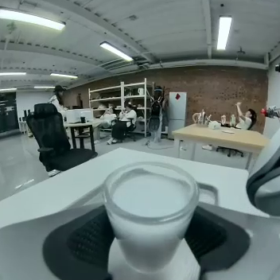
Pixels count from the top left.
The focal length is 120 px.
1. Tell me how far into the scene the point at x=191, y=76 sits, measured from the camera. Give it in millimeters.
About 3260 millimeters
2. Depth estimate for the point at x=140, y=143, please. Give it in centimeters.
About 319.3 centimeters
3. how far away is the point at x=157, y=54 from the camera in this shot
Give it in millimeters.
About 3253 millimeters
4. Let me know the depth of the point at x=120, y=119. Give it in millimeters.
About 3342 millimeters
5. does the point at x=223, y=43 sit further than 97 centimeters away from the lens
Yes
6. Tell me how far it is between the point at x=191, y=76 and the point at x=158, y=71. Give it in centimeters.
About 110.3 centimeters
